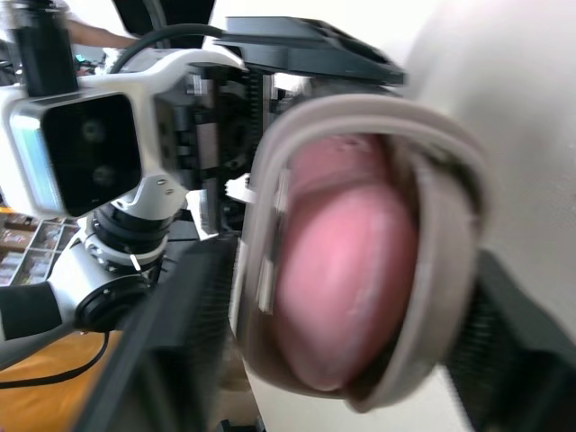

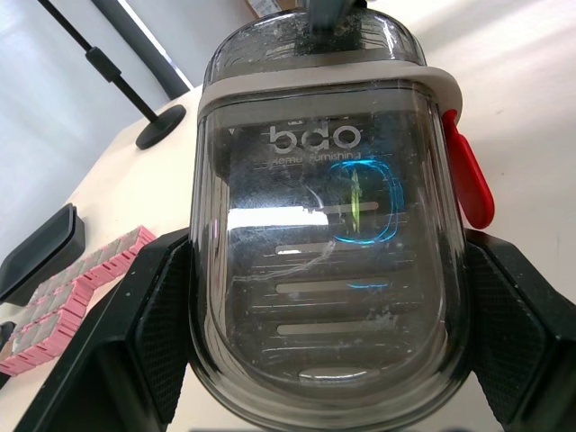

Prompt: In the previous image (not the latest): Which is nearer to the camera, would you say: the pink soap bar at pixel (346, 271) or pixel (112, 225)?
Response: pink soap bar at pixel (346, 271)

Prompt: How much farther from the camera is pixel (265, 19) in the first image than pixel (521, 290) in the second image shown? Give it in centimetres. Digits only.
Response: 5.2

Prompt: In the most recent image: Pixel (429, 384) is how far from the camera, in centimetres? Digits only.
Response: 7.0

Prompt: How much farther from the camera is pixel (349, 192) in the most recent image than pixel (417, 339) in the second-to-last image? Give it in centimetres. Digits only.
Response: 2.3

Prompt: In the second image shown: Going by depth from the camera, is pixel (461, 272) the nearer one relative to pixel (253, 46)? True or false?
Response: True.

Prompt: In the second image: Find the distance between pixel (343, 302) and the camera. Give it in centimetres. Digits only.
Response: 7.5

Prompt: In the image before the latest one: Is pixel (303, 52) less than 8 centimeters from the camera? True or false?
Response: False.

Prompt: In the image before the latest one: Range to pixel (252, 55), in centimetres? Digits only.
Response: 11.9

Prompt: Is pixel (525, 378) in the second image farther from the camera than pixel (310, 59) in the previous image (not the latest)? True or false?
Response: False.

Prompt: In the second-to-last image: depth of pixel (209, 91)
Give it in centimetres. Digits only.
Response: 13.1

